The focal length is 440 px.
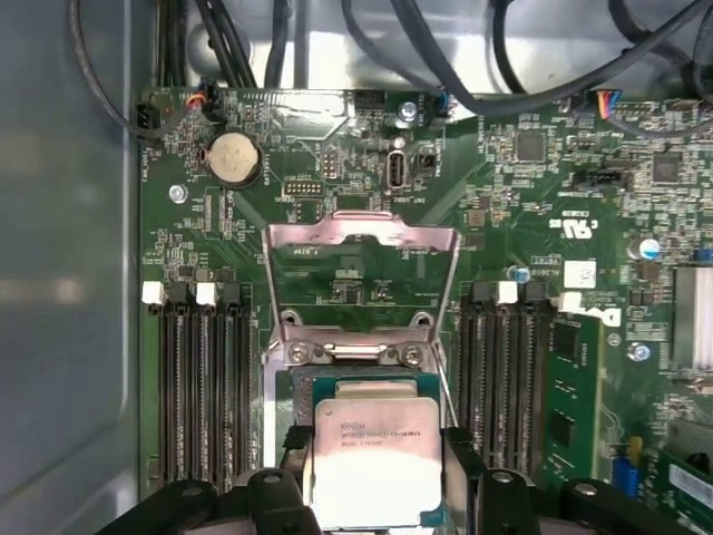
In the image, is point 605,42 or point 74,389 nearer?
point 74,389

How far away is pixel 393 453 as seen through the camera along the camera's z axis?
148 millimetres

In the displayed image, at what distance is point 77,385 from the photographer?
14.7cm

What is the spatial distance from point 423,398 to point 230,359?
0.082 m

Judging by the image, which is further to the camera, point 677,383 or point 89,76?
point 677,383

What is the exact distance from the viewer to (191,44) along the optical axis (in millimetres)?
197

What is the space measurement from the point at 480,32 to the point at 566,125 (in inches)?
2.25

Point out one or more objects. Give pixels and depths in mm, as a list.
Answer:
- grey case wall (68,279): 142 mm
- cpu cover (362,223): 183 mm

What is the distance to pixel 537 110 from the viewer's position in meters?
0.184

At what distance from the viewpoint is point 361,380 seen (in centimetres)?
15.6

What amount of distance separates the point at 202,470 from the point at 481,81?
208 mm

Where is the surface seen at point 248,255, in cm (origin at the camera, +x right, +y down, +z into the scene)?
(-4.4, -0.7, 18.4)

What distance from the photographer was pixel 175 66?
19.5cm

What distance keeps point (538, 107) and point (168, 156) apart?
15.6cm

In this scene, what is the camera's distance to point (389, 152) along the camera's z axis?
0.182 m

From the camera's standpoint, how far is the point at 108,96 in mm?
162

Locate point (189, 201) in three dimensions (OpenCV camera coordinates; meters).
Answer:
(-0.068, -0.030, 0.183)
